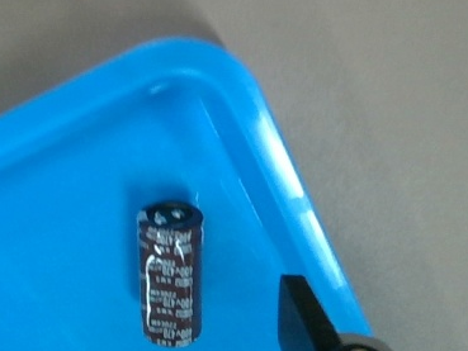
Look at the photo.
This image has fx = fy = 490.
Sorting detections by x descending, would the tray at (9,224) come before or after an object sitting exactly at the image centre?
after
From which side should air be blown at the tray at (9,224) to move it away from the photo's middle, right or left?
right
